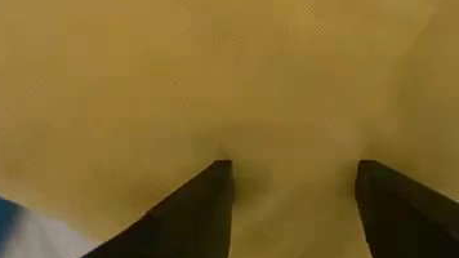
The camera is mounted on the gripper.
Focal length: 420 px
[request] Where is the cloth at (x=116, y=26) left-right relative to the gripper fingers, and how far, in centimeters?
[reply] 4.6 cm to the left, roughly.
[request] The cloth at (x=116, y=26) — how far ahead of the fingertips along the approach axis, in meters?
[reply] It's 0.010 m.
